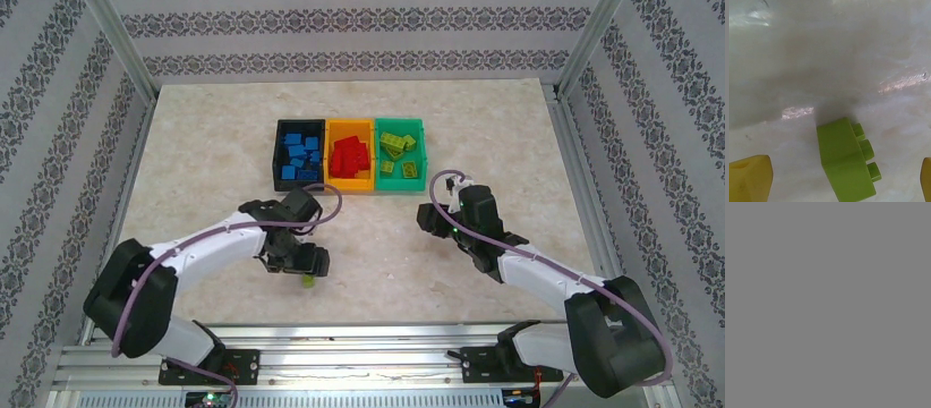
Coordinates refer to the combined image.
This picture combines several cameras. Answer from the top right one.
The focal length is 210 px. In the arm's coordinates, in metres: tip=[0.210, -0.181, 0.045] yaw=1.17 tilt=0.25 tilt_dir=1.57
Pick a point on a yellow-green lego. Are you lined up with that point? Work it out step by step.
Yellow-green lego: pixel (846, 163)
Spot straight below the gripper: (845, 164)
Gap right in the picture ≈ 0.000 m
Gap up in the picture ≈ 0.000 m
Picture right, in the arm's axes = (cos(yaw), sin(yaw)) = (cos(1.17), sin(1.17)) = (0.390, 0.921)
Picture up, in the arm's axes = (-sin(yaw), cos(yaw)) = (-0.921, 0.390)
Move = gap right × picture right + gap up × picture up = 0.000 × (0.390, 0.921) + 0.000 × (-0.921, 0.390) = (0.000, 0.000) m
New position = tip + move = (0.210, -0.181) + (0.000, 0.000) = (0.210, -0.181) m
Distance to move = √(0.000² + 0.000²) = 0.000 m
Lined up (within 0.02 m)? 0.000 < 0.02, so yes
